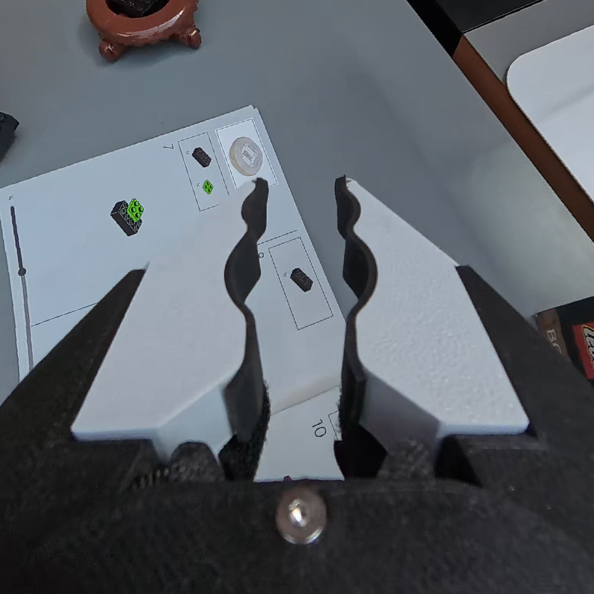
Can you tell how far the spot at (84, 560) is from the camera in cm?
~5.4 cm
Camera-wise, the spot at (318, 503) or the spot at (451, 70), which is closer?
the spot at (318, 503)
Let me check the distance from the spot at (84, 560) to the spot at (125, 354). (in cm)
~3.2 cm
Estimate the true distance between the spot at (348, 27) and the spot at (20, 181). (in cm)
~25.4 cm
Are the camera and the spot at (348, 27) separated by more than 10 cm? Return a boolean.
true
The spot at (325, 242) is how far from the camera in cm?
~25.9 cm
is the spot at (125, 354) nearer to camera compared to the spot at (20, 181)
Return a boolean.
true
Calculate the distance from the spot at (325, 242) to the spot at (318, 503). (in cm)
~21.1 cm
